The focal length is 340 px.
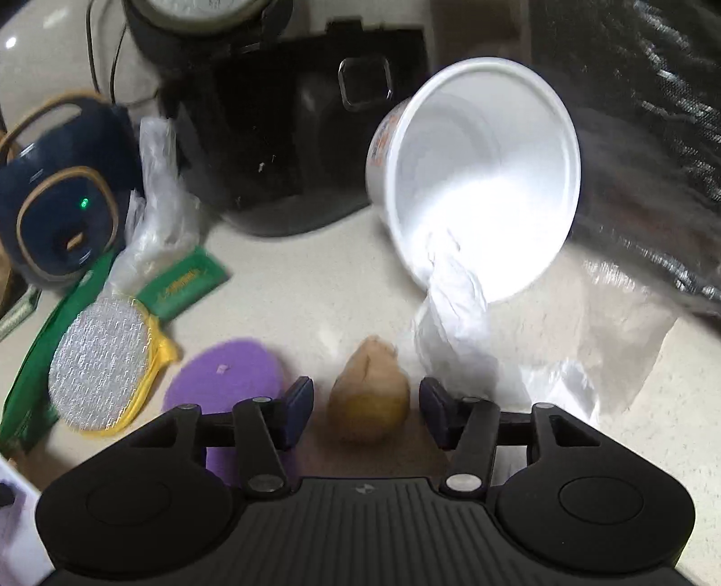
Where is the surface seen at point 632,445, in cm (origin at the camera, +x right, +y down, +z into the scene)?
(14.3, 7.5, 12.6)

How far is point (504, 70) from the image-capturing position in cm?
12.7

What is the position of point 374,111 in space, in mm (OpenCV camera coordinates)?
(6, -152, 230)

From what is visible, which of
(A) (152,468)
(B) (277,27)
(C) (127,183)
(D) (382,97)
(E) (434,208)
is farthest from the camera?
(B) (277,27)

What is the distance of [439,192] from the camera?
0.604 ft

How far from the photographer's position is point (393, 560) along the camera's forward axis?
0.039m

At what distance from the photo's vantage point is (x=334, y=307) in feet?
0.717

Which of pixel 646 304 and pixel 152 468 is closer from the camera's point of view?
pixel 152 468

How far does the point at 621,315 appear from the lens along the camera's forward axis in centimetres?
17.8

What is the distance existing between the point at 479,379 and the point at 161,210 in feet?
0.893

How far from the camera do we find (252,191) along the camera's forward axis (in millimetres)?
238

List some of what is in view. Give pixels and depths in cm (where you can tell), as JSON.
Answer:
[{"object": "purple oval sponge", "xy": [225, 374], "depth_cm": 14.3}, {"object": "tipped white paper cup", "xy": [477, 180]}, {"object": "speckled counter", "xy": [288, 288], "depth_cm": 23.8}]

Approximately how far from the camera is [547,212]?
179 mm

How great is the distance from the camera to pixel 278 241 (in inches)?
11.14

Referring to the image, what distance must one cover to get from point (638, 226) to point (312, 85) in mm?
244

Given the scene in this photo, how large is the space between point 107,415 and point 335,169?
9.53 inches

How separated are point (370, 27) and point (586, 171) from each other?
191 mm

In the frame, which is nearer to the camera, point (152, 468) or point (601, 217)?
point (152, 468)
